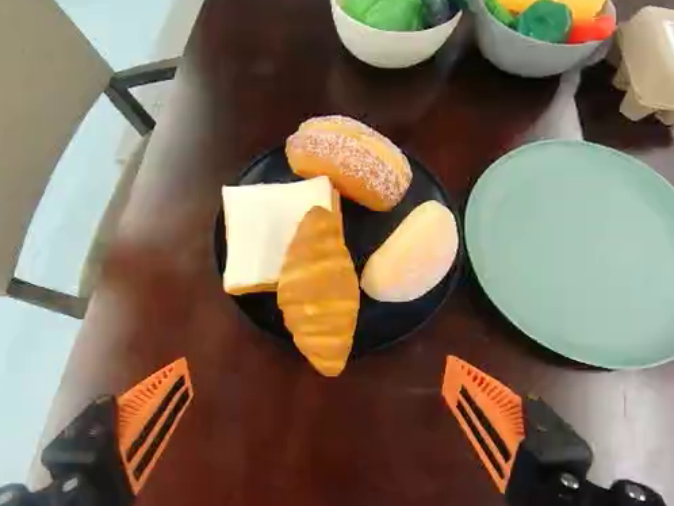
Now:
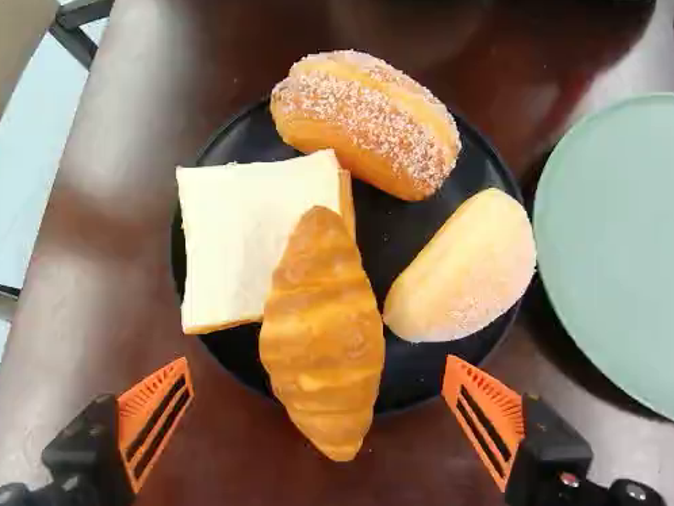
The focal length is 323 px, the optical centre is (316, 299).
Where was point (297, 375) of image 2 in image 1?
[302, 306]
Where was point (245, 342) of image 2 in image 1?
[264, 305]
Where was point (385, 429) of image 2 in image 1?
[364, 368]
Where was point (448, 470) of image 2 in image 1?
[409, 396]
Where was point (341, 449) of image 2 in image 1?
[331, 365]
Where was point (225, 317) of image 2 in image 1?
[254, 280]
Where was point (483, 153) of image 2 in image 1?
[430, 180]
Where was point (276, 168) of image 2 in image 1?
[289, 187]
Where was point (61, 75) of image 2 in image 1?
[94, 125]
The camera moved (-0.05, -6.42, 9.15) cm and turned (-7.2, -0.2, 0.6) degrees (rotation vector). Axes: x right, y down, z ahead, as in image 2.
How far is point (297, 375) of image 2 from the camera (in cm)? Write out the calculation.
In image 1: (302, 306)
Lens distortion: small
Without the rotation = (302, 306) rotated by (7.2, 0.2, -0.6) degrees = (303, 265)
Parallax in y = 265 - 375 = -110 px
Pixels from centre = 265 - 299 = -34 px
Depth = (focal length × move down - pixels from centre × move ahead) / parallax = (323 × (-6.42) - (-34) × 9.15) / (-110) = (-2073.66 - (-311.1)) / (-110) = -1762.56 / (-110) = 16.0 cm
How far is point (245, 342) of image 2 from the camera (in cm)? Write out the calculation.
In image 1: (264, 305)
Lens distortion: small
Without the rotation = (264, 305) rotated by (7.2, 0.2, -0.6) degrees = (265, 265)
Parallax in y = 265 - 342 = -77 px
Pixels from centre = 265 - 299 = -34 px
Depth = (focal length × move down - pixels from centre × move ahead) / parallax = (323 × (-6.42) - (-34) × 9.15) / (-77) = (-2073.66 - (-311.1)) / (-77) = -1762.56 / (-77) = 22.9 cm
